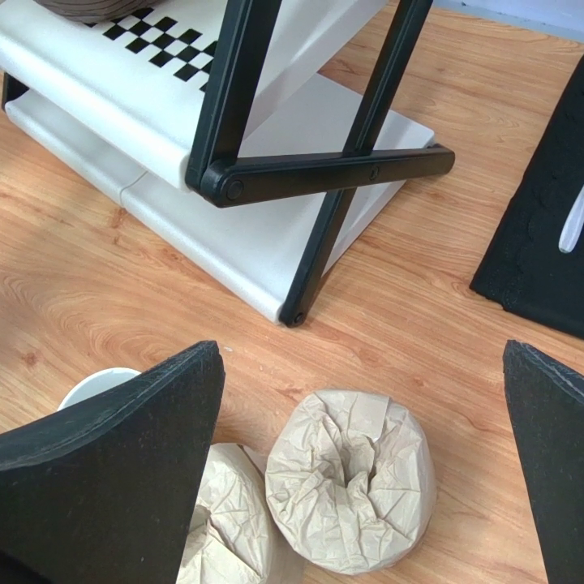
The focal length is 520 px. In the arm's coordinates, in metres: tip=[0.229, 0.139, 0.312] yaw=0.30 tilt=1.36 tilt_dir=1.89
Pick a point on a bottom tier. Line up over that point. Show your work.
Bottom tier: at (253, 231)
Spot straight below the gripper: (395, 458)
Gap right in the image ≈ -0.134 m
Gap up in the image ≈ 0.227 m
Image right, in the arm's axes = (cos(yaw), sin(yaw)) = (cos(0.30), sin(0.30)) = (0.955, 0.296)
Image up, in the arm's axes = (-sin(yaw), cos(yaw)) = (-0.296, 0.955)
Move = gap right × image right + gap up × image up = -0.134 × (0.955, 0.296) + 0.227 × (-0.296, 0.955) = (-0.195, 0.177) m
Goal = tip + move = (0.229, 0.139) + (-0.195, 0.177) = (0.034, 0.316) m
Length of the move = √((-0.195)² + 0.177²) = 0.263 m
Lined up before the move (within 0.02 m)? 0.263 ≥ 0.02, so no
